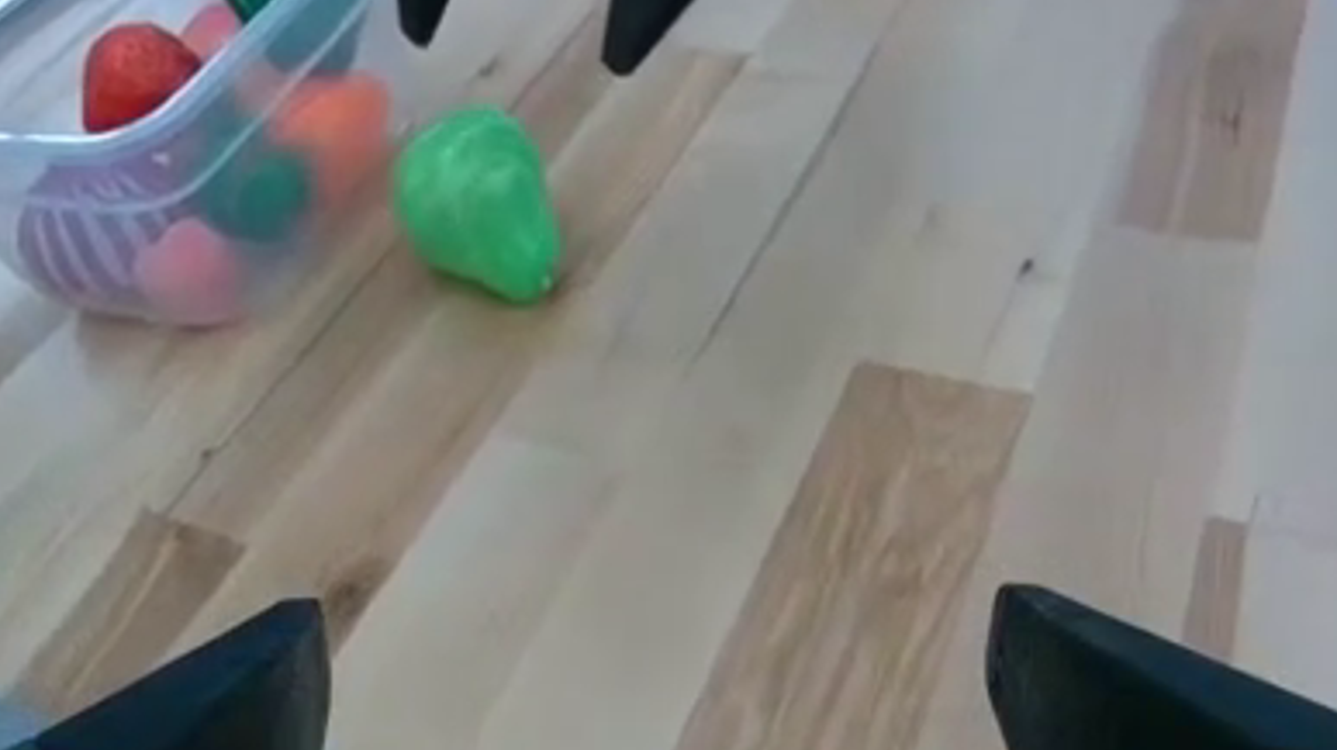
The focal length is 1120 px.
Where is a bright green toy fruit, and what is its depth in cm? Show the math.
Location: (475, 205)
Edge pixels: (454, 114), (494, 293)
Size in pixels = √((494 - 454)² + (293 - 114)²) = 183 px
Real size ≈ 5.6 cm
Distance from the camera = focal length × real size / size in pixels = 1120 × 5.6 / 183 = 34.3 cm
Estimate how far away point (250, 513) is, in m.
0.320
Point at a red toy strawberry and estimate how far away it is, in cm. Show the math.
Location: (143, 60)
Edge pixels: (85, 116), (170, 31)
Size in pixels = √((170 - 85)² + (116 - 31)²) = 120 px
Real size ≈ 4.2 cm
Distance from the camera = focal length × real size / size in pixels = 1120 × 4.2 / 120 = 39.2 cm
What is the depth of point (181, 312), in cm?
36.9
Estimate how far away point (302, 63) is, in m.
0.354
